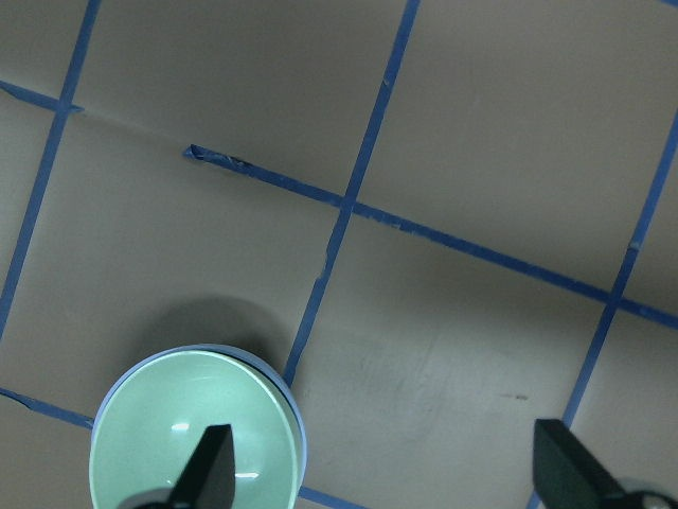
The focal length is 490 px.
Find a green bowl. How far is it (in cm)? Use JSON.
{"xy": [154, 416], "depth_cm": 38.7}
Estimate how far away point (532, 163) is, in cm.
40.4
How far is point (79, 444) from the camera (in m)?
0.41
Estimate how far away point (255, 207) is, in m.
0.40
